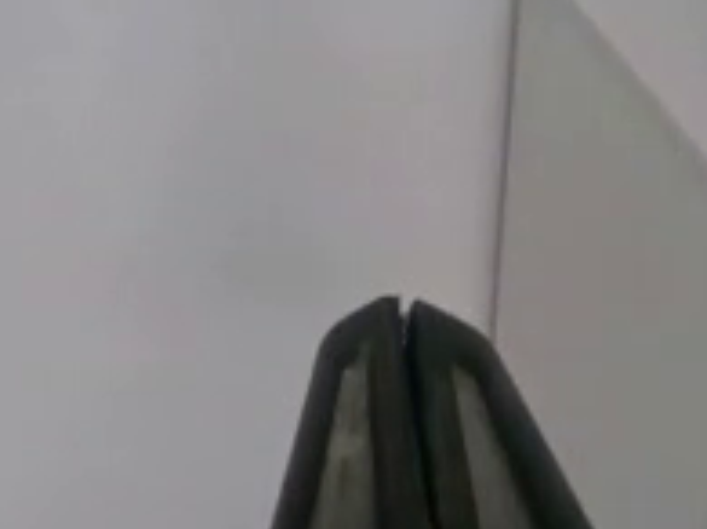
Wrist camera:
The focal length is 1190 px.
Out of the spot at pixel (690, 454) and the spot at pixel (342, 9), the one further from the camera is the spot at pixel (342, 9).
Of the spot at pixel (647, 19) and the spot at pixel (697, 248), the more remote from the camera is the spot at pixel (647, 19).
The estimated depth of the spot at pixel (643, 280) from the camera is 0.423 m.
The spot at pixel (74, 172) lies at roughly 0.562 m from the camera.
